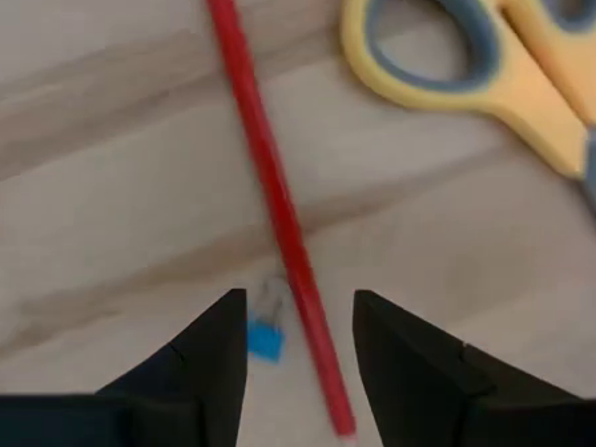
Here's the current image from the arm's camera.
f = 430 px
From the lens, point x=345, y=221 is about 0.133 m away.
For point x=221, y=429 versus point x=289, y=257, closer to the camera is point x=221, y=429.
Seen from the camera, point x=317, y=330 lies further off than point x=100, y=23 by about 0.026 m.
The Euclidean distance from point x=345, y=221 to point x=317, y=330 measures 0.035 m.
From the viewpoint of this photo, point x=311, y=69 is 0.123 m away.
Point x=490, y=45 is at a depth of 0.125 m.
